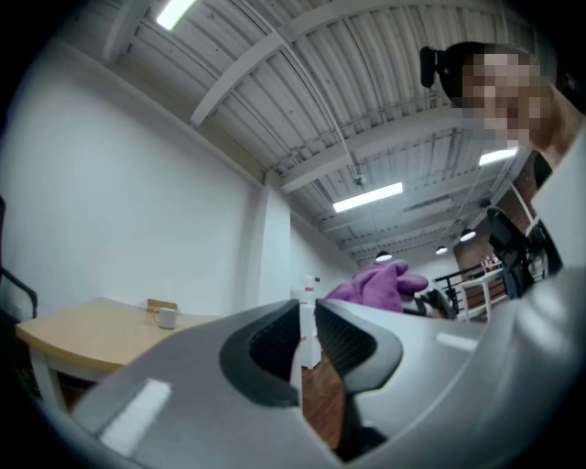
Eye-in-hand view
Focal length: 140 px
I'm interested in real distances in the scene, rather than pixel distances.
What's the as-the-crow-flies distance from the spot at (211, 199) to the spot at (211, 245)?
approx. 0.52m

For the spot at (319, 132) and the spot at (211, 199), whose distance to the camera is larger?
the spot at (319, 132)

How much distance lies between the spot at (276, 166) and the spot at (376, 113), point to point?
approx. 1.68m

